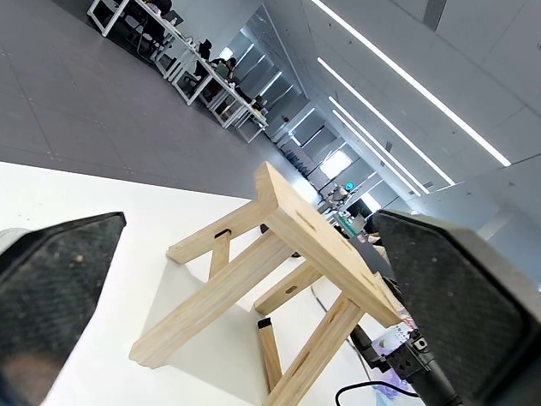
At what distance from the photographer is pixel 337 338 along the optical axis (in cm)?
28.1

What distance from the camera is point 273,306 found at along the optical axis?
46.5 cm

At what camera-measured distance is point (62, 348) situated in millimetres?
67

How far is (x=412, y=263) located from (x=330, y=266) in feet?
0.581

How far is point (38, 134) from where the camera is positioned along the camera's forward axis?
1.245m

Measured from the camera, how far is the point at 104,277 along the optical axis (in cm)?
8.4

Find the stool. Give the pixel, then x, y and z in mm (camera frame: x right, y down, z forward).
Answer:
[313, 246], at (40, 40, 237)

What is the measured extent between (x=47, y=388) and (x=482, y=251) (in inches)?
4.40

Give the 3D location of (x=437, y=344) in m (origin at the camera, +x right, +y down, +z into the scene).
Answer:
(0.044, 0.038, 0.069)

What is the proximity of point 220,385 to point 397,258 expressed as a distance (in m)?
0.294

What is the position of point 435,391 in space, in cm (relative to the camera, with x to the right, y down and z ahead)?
(20.7, 23.6, 32.3)

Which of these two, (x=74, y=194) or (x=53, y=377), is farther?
(x=74, y=194)

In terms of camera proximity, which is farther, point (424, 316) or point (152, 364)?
point (152, 364)

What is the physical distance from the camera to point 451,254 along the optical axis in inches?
2.52

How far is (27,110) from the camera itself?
4.258ft

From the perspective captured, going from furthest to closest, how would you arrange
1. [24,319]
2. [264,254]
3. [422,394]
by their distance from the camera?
[422,394], [264,254], [24,319]

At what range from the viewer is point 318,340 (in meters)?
0.288

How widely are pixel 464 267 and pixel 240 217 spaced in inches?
9.80
